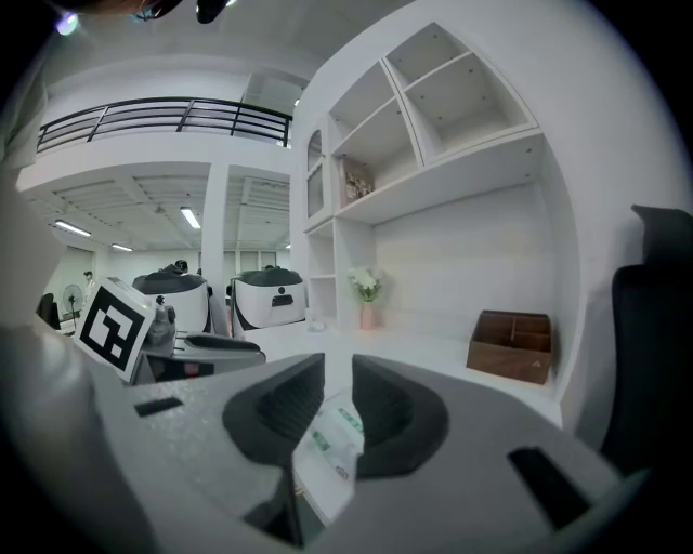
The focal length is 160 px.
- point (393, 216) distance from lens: 67.7 centimetres.
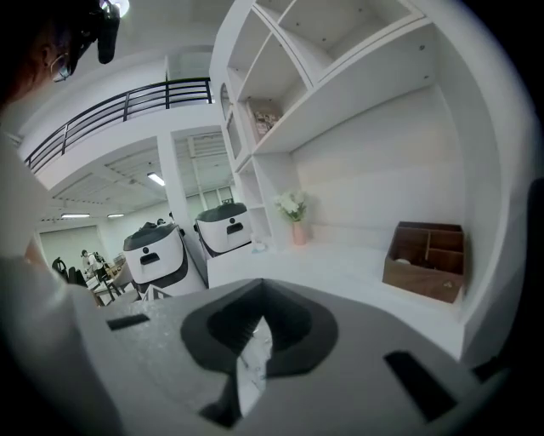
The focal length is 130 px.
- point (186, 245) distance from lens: 147.7 centimetres.
